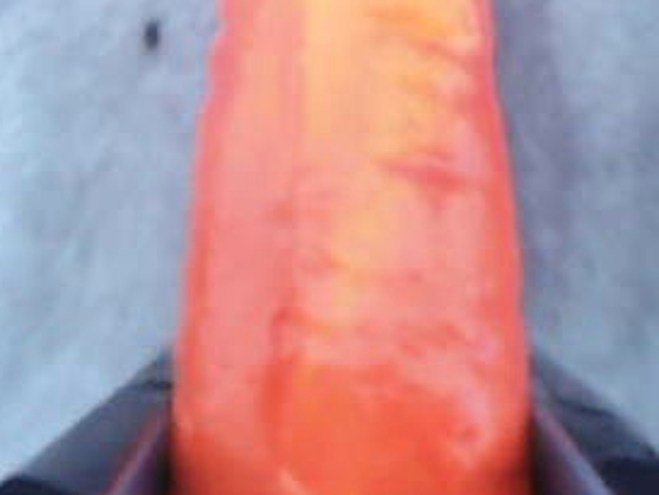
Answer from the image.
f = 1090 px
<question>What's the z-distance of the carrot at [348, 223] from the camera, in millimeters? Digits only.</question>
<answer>98</answer>
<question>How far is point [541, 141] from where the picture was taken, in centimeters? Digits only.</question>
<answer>14.2</answer>
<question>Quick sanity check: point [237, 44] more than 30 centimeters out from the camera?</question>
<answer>no</answer>
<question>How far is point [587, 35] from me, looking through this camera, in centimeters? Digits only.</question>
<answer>14.0</answer>
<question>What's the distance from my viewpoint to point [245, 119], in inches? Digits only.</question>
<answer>4.1</answer>
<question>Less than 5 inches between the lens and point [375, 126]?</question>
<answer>yes</answer>
